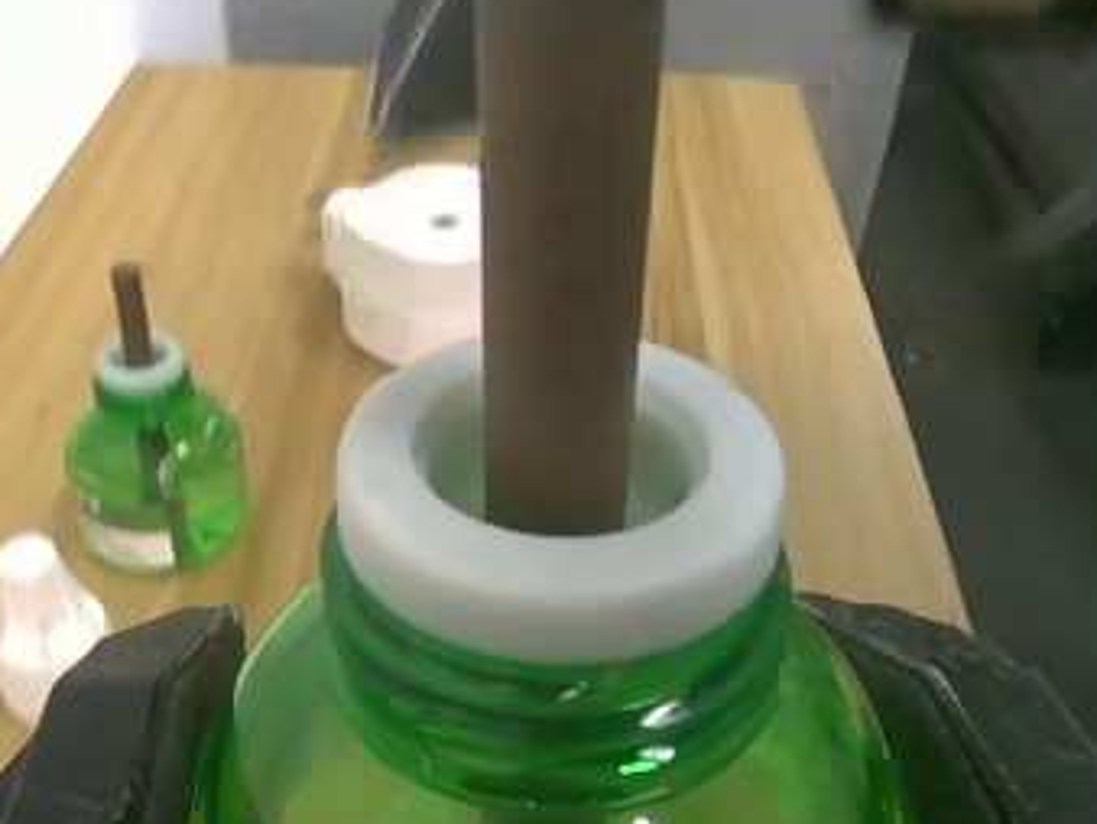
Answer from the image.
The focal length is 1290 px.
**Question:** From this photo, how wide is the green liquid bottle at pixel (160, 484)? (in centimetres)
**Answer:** 4.1 centimetres wide.

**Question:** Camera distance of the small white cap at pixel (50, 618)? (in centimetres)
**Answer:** That's 27.3 centimetres.

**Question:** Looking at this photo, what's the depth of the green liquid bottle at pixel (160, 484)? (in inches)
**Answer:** Roughly 12.0 inches.

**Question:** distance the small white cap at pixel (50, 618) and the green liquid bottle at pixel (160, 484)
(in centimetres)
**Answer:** Just about 4.7 centimetres.

